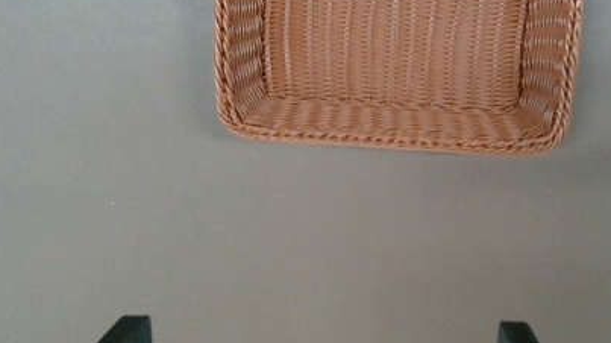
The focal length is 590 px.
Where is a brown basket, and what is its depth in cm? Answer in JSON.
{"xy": [393, 14], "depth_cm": 60.9}
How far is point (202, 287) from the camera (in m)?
0.664
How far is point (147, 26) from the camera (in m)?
0.613
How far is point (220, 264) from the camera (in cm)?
65.9
